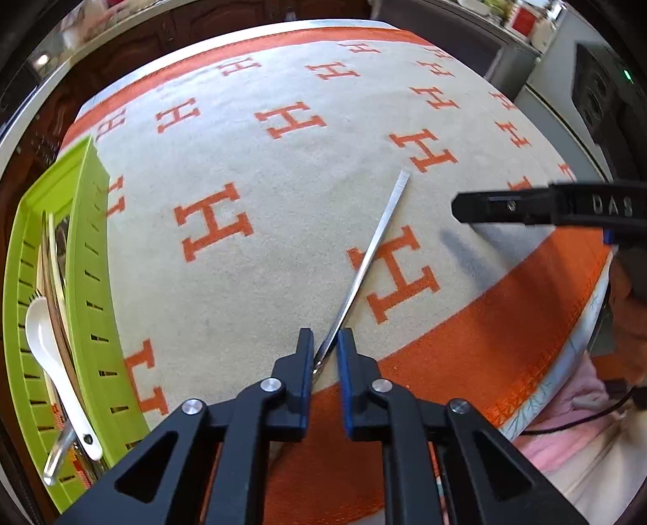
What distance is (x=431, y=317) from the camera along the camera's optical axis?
0.450 feet

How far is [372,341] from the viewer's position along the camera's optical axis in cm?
13.0

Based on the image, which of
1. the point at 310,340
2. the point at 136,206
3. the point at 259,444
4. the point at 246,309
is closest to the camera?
the point at 259,444

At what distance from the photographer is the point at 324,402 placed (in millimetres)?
117

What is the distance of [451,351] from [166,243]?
0.190 meters

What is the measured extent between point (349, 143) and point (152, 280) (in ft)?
0.562

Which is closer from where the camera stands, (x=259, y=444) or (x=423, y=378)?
(x=259, y=444)

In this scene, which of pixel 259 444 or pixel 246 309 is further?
pixel 246 309

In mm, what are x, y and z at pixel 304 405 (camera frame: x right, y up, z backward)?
(-6, -45, -72)

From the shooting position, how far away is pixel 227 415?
6.6cm

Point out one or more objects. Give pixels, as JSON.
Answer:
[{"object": "white ceramic spoon", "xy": [54, 357]}, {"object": "lime-green slotted basket", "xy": [93, 258]}]

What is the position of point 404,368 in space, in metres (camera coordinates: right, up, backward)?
(0.045, -0.058, -0.126)

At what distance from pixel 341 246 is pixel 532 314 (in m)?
0.154

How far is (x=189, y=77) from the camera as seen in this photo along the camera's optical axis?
0.224 m

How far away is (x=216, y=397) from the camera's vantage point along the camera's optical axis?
0.113 meters

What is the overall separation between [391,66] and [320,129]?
18.4cm

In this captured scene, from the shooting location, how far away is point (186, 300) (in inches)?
5.18

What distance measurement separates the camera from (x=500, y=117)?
23.7 cm
